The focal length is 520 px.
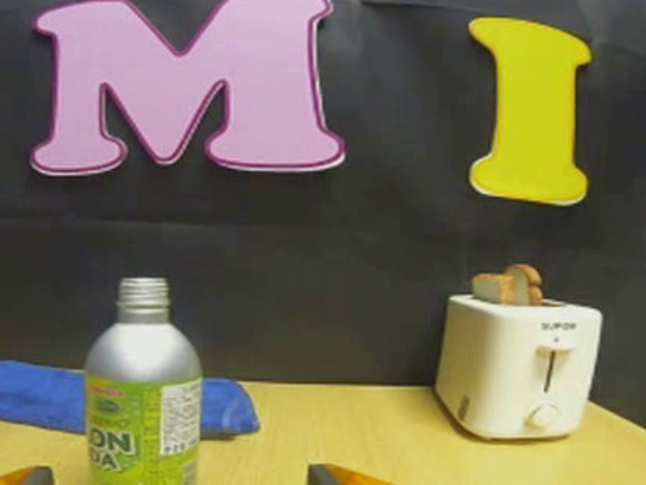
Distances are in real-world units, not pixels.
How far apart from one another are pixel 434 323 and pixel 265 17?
0.458 metres

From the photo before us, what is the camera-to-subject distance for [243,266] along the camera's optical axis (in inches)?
23.55

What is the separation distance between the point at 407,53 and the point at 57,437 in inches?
23.75

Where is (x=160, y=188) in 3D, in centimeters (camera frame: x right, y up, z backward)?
(-18.7, 7.7, -58.7)

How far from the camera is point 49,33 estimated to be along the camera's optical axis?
1.846 ft

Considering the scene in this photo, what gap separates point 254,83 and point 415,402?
450 millimetres

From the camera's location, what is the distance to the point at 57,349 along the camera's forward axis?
591 millimetres

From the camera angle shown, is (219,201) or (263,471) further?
(219,201)

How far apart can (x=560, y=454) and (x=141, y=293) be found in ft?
1.323

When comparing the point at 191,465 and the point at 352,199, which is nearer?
the point at 191,465

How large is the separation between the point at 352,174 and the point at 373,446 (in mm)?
337

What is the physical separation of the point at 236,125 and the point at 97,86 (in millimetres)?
182

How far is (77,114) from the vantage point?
22.45 inches

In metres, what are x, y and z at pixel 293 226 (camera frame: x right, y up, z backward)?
(-0.033, 0.022, -0.599)

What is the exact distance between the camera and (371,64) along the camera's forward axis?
1.937 feet

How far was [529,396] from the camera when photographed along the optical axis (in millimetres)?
427

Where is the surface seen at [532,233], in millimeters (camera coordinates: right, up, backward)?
(266, 23, -611)

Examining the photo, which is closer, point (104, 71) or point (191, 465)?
point (191, 465)

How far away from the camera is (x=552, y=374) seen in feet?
1.398

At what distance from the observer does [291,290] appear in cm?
60.4

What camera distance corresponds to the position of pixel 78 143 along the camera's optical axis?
1.878 feet
